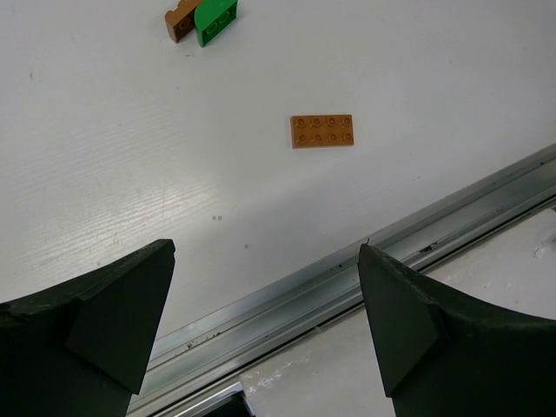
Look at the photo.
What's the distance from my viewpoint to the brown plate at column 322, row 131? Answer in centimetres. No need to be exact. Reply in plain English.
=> The depth at the brown plate at column 322, row 131 is 35 centimeters.
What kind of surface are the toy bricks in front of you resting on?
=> They are resting on a smooth, pale white or grey surface.
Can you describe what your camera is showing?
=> I can see a few toy building bricks on a pale surface edged by a metal rail, with two dark gripper fingers in the foreground.
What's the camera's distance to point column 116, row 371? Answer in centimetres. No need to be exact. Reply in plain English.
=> The distance between the camera and point column 116, row 371 comes out to 10 centimeters.
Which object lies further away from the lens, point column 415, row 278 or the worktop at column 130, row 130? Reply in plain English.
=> As for point column 415, row 278 and the worktop at column 130, row 130, the farther away is the worktop at column 130, row 130.
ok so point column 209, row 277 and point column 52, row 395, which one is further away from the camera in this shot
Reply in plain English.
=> For point column 209, row 277 versus point column 52, row 395, the deeper object is point column 209, row 277.
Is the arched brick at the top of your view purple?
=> No, it's green.
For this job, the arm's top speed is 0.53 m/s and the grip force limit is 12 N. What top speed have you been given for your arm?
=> My arm's top speed for this job is 0.53 m/s.
